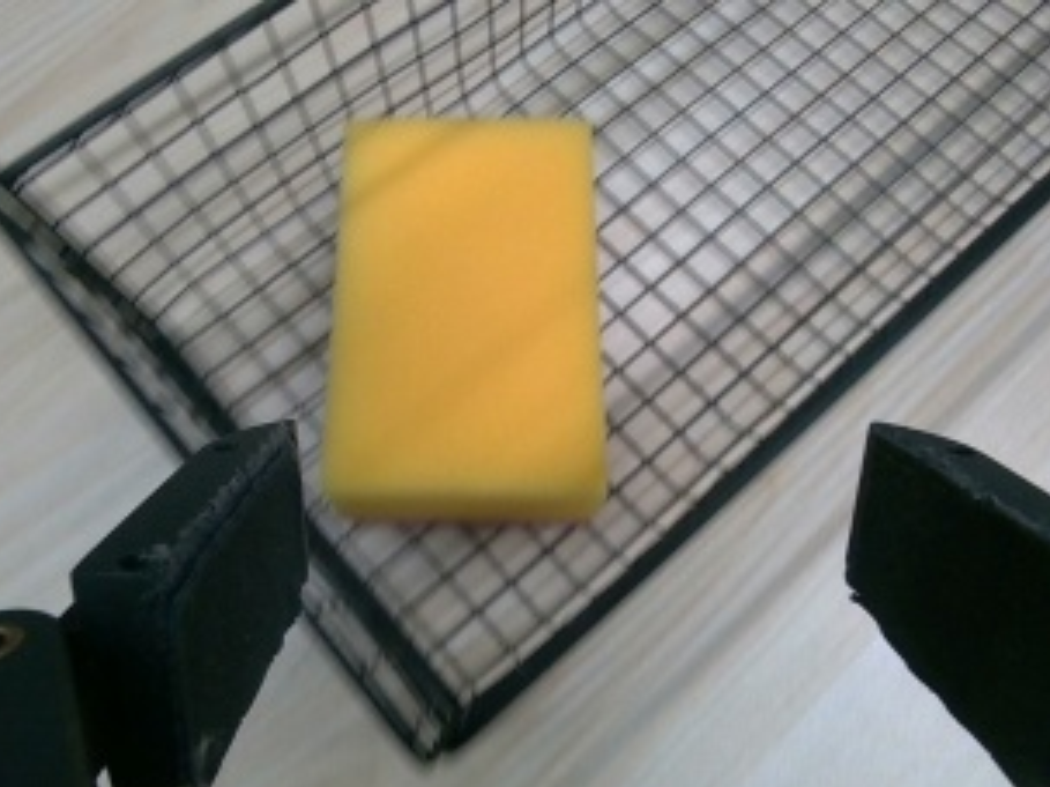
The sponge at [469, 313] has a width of 0.066 metres.
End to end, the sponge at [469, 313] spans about 0.109 metres.
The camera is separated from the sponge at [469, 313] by 0.188 metres.
